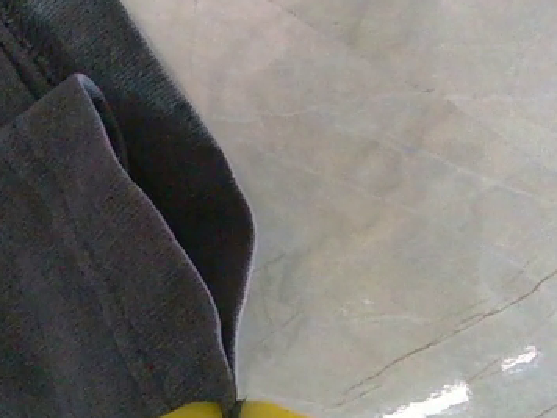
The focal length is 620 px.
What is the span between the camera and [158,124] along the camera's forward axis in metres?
0.12

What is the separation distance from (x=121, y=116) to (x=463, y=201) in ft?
0.23

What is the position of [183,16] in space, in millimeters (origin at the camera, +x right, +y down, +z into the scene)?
(-19, -38, 120)

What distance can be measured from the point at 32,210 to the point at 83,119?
0.02 meters

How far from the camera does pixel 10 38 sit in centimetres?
12.3

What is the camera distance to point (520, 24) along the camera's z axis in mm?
114

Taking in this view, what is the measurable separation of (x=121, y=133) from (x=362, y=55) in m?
0.05

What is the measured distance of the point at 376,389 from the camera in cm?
13.6

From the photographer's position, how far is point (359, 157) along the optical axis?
123mm

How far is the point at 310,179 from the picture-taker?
0.12 m

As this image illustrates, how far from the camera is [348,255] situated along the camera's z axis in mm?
129

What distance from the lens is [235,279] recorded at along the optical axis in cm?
13.0

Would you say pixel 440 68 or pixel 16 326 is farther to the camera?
pixel 16 326

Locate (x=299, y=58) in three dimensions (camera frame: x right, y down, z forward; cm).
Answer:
(0.4, -2.9, 11.9)

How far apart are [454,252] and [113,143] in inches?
2.86

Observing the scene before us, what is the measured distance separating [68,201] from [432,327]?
81 millimetres

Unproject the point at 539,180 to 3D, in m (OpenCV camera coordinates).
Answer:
(0.049, -0.005, 0.121)

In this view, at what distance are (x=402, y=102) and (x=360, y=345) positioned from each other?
0.169ft

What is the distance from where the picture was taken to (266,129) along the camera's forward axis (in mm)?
124
